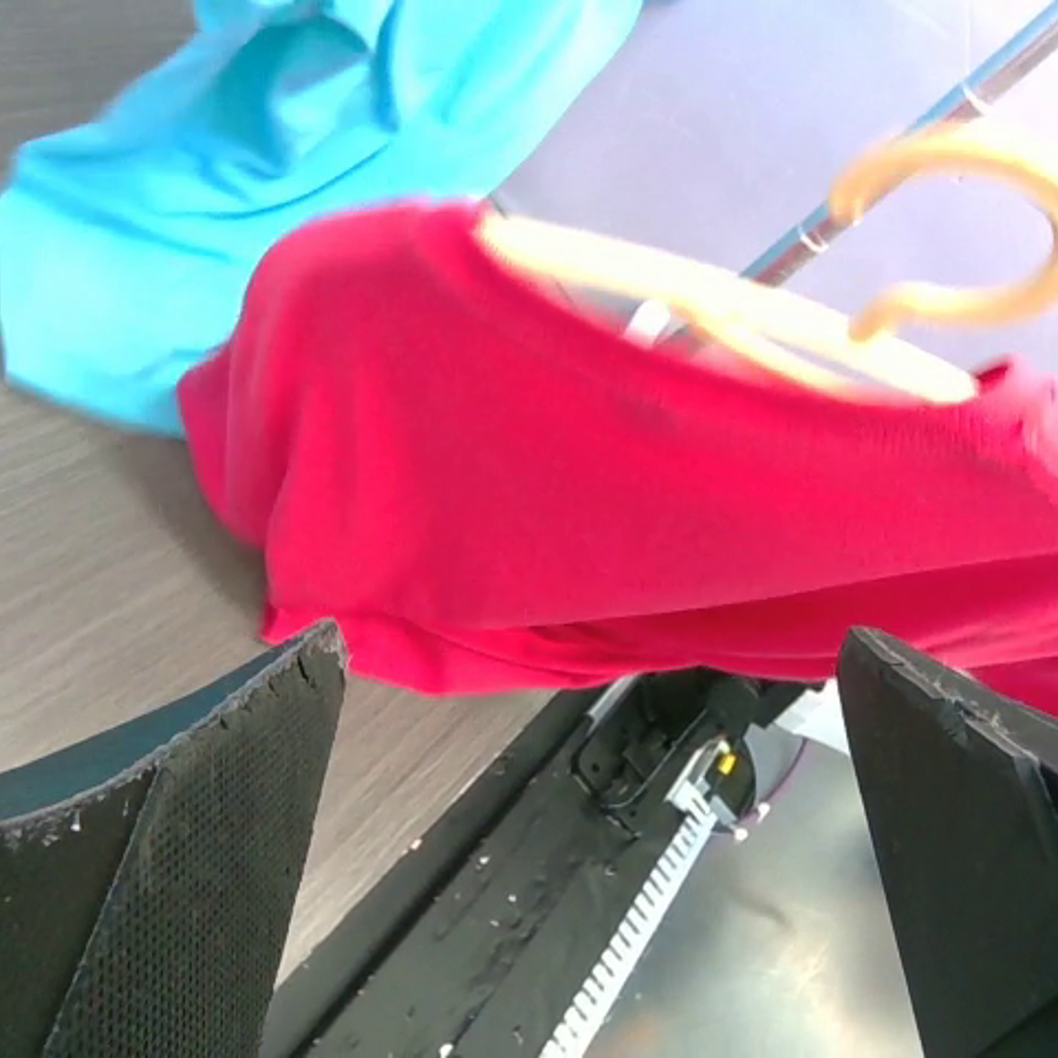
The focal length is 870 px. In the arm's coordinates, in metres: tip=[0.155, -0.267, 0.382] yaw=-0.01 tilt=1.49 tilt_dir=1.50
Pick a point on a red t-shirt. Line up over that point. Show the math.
Red t-shirt: at (684, 508)
Going straight down, the gripper lands at: (126, 936)
Offset right in the image ~ 0.097 m
Offset up in the image ~ 0.116 m
Image right, in the arm's axes = (cos(yaw), sin(yaw)) = (cos(-0.01), sin(-0.01)) = (1.000, -0.010)
Image up, in the arm's axes = (-sin(yaw), cos(yaw)) = (0.010, 1.000)
Move = offset right * image right + offset up * image up = 0.097 * (1.000, -0.010) + 0.116 * (0.010, 1.000) = (0.098, 0.115) m
New position = tip + move = (0.155, -0.267) + (0.098, 0.115) = (0.253, -0.152) m
Length of the move = sqrt(0.098**2 + 0.115**2) = 0.151 m
Lined up before the move (within 0.02 m)? 0.151 >= 0.02, so no
